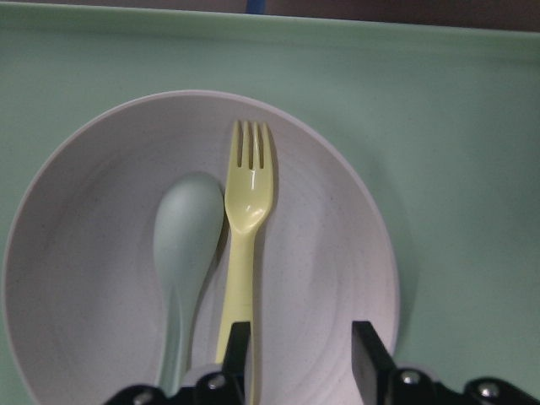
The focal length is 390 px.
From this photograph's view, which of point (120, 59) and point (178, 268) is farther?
point (120, 59)

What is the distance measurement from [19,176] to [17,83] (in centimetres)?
5.5

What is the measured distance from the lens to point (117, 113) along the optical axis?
0.621ft

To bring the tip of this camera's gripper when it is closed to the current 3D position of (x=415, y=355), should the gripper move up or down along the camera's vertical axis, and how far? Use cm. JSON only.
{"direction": "down", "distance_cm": 2.1}

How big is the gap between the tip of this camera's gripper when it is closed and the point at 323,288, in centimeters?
4.7

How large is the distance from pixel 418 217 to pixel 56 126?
209 millimetres

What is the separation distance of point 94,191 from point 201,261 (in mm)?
70

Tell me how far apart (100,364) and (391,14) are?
0.246 metres

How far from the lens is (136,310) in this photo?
0.215m

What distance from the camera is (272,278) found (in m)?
0.207

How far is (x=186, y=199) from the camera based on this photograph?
20.1 cm

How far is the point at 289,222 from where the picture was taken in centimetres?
20.5

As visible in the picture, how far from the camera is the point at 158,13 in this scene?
214 mm

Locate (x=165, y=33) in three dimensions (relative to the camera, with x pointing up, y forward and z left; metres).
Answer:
(0.095, 0.219, 0.059)

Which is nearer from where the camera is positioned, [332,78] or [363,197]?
[363,197]

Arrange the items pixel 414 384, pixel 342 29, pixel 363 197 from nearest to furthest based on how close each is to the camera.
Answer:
pixel 414 384 → pixel 363 197 → pixel 342 29

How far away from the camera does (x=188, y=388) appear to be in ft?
0.375

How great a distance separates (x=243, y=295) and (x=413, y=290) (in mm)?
88

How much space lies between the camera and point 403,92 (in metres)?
0.205

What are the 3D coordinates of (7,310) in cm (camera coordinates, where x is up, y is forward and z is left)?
(-5.4, 19.9, 13.5)

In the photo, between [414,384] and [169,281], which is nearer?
[414,384]

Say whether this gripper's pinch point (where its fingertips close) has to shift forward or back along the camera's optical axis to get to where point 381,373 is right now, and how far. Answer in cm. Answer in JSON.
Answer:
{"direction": "back", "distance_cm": 4.3}

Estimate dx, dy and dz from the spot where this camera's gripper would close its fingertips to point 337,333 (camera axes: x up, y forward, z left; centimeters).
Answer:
(-0.8, 3.8, -2.1)

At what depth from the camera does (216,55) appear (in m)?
0.216

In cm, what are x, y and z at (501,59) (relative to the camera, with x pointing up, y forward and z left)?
(7.4, 19.9, -11.8)

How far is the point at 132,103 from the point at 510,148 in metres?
0.190

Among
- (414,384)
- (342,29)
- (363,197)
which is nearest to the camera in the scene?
(414,384)
